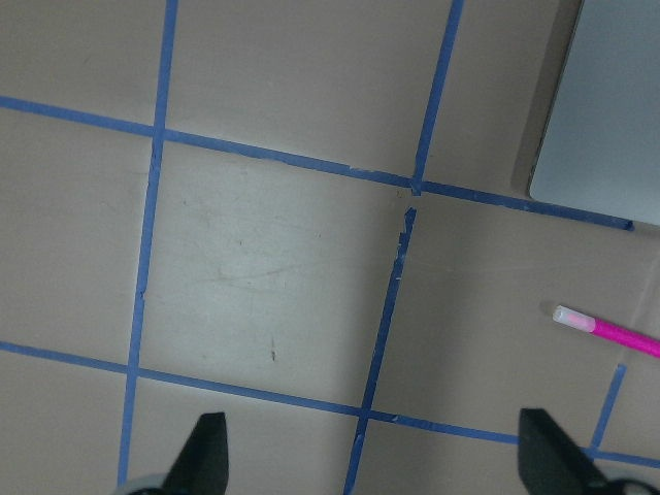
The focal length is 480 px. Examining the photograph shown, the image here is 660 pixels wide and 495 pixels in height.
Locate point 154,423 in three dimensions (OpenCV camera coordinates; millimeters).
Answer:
(-189, 184, 505)

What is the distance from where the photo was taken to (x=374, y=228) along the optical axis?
1.485 ft

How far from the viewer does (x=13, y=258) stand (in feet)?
1.54

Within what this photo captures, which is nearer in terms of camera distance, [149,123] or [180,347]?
[149,123]

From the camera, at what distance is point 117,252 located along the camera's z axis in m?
0.46

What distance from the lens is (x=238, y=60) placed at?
42.2 cm

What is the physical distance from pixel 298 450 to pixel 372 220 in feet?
0.85

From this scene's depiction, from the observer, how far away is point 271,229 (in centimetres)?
45.6

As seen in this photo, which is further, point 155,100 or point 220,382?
point 220,382

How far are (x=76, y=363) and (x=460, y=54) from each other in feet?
1.57

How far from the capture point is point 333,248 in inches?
18.03

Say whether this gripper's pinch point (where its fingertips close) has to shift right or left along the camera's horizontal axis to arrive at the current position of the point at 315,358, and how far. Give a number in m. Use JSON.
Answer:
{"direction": "left", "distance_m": 0.030}

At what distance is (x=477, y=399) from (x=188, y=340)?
30.1cm

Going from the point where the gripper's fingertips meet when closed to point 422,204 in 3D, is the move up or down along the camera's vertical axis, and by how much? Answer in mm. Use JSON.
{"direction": "up", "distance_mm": 99}

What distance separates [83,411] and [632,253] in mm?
575

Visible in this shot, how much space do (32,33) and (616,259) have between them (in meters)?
0.57

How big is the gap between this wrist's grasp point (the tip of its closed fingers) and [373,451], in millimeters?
380

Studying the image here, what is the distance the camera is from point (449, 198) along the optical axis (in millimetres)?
445

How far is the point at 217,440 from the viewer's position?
13.4cm

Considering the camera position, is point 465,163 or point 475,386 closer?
point 465,163

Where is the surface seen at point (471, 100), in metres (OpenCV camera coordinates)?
(0.123, -0.132, 0.425)

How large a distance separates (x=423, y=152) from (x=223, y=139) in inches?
7.21

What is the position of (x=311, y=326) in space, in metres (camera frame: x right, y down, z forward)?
(-0.021, 0.077, 0.476)

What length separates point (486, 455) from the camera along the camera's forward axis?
50.3cm

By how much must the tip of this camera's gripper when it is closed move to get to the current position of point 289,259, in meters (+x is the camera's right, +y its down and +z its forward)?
(-0.054, -0.048, 0.301)
